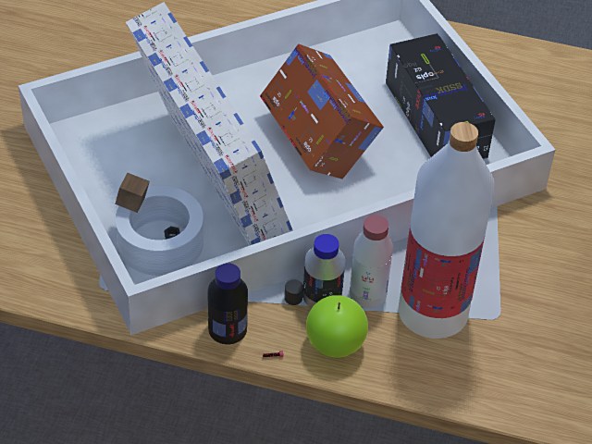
Input: Is point x=377, y=43 more in the foreground than the bottle near x=228, y=305? Return a boolean.
Output: false
Input: what is distance of the cap near x=293, y=292 to the camera
Output: 175 cm
Input: If I'm looking through this camera, how far away is point x=284, y=196?
Output: 189 cm
Input: What is the direct line distance between the bottle near x=228, y=305 and point x=514, y=147?
Output: 50 cm
Input: What depth does the camera see the box near x=436, y=92 at?
Output: 193 cm
